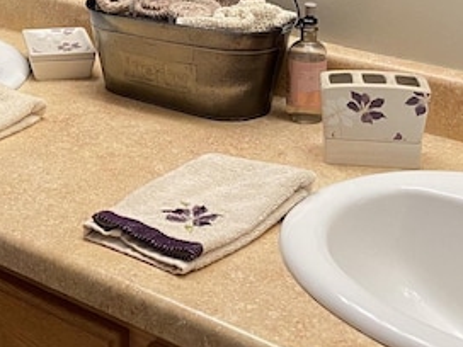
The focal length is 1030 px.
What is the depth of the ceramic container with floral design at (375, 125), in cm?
113.8
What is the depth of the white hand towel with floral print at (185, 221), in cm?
99.2
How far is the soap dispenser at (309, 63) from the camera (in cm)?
127.8
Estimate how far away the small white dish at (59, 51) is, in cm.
142.6
